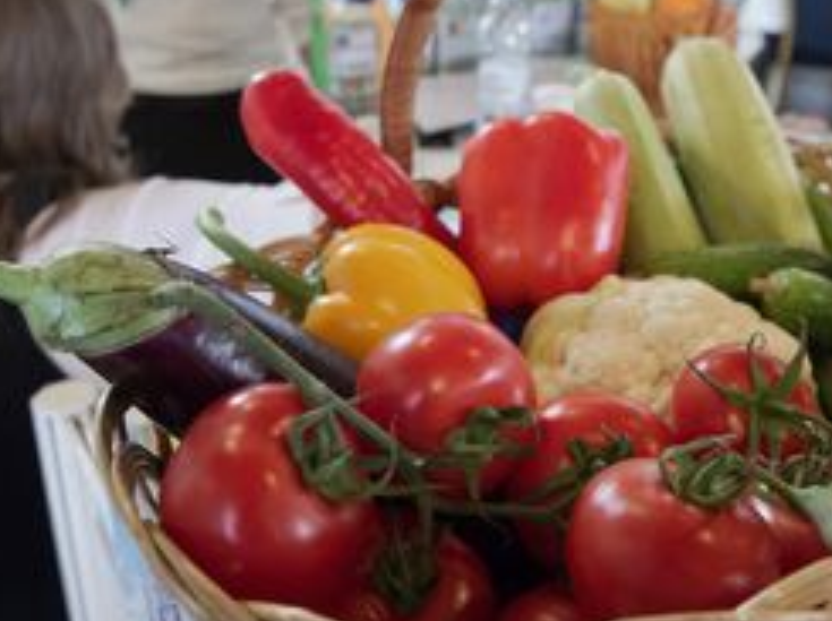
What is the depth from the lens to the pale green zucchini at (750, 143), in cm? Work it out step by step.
Opposite edges: (689, 36), (771, 243)
True size parallel to the image plane ≈ 17.7 cm
Apparent size = sqrt((771 - 689)^2 + (243 - 36)^2) = 223 px
Focal length ≈ 990 px
Depth = focal length * true size / apparent size = 990 * 17.7 / 223 = 78.6 cm
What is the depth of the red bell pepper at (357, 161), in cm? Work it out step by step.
Opposite edges: (262, 73), (454, 249)
True size parallel to the image plane ≈ 17.5 cm
Apparent size = sqrt((454 - 262)^2 + (249 - 73)^2) = 260 px
Depth = focal length * true size / apparent size = 990 * 17.5 / 260 = 66.6 cm
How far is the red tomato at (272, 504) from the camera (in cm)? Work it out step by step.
Opposite edges: (272, 383), (273, 604)
True size parallel to the image plane ≈ 8.8 cm
Apparent size = sqrt((273 - 272)^2 + (604 - 383)^2) = 221 px
Depth = focal length * true size / apparent size = 990 * 8.8 / 221 = 39.4 cm
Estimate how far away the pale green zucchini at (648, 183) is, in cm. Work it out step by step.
Opposite edges: (592, 68), (656, 266)
True size parallel to the image plane ≈ 16.4 cm
Apparent size = sqrt((656 - 592)^2 + (266 - 68)^2) = 208 px
Depth = focal length * true size / apparent size = 990 * 16.4 / 208 = 78.1 cm
